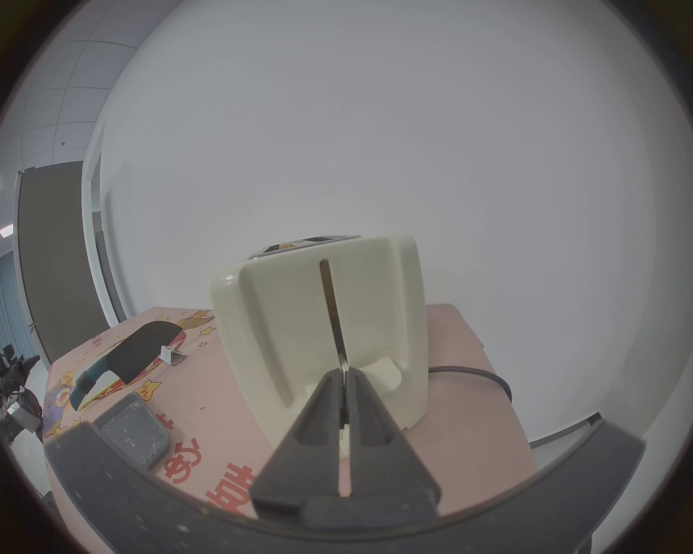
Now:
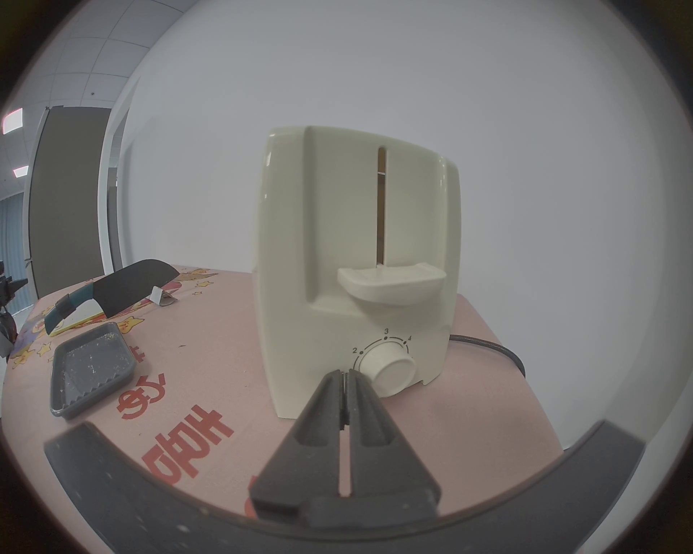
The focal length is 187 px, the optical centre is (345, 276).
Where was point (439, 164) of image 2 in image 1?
[391, 249]
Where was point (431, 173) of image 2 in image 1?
[383, 263]
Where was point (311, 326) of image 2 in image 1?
hidden
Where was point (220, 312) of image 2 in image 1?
[228, 365]
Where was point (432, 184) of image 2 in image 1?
[385, 274]
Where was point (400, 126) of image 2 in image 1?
[364, 143]
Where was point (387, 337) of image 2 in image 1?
hidden
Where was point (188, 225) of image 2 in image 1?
[180, 271]
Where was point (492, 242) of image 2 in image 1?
[477, 246]
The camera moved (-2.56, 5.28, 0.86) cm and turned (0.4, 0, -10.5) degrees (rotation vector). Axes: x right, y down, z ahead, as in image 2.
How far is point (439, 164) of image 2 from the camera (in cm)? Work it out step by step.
In image 1: (391, 249)
Lens distortion: too large to triangulate
Depth ≈ 8.7 cm
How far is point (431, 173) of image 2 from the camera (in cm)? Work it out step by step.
In image 1: (383, 263)
Lens distortion: too large to triangulate
Depth ≈ 8.7 cm
